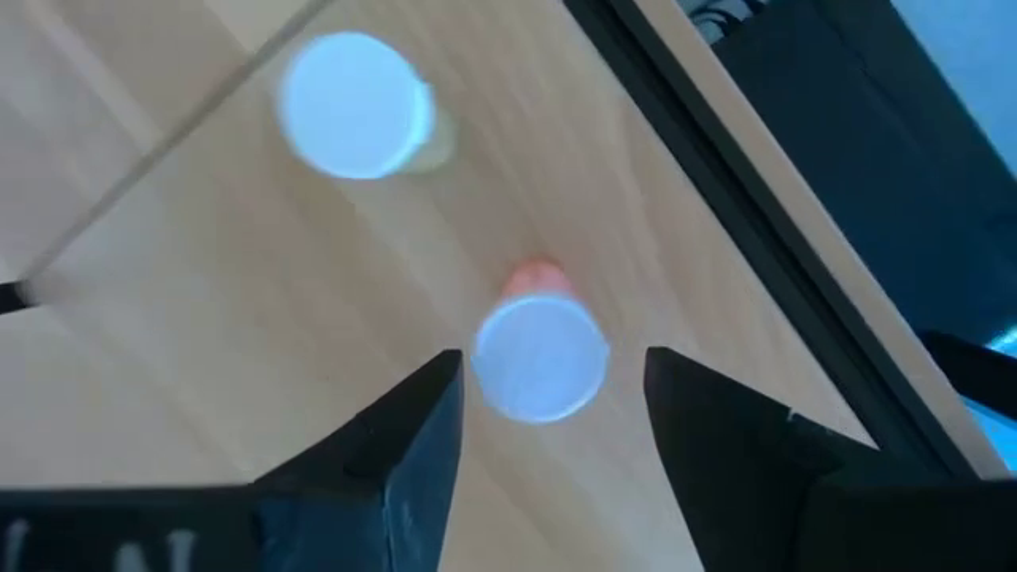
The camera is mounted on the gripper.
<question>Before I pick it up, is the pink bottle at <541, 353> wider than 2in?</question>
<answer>Nope.</answer>
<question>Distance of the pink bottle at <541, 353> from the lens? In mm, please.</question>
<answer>101mm from the camera.</answer>
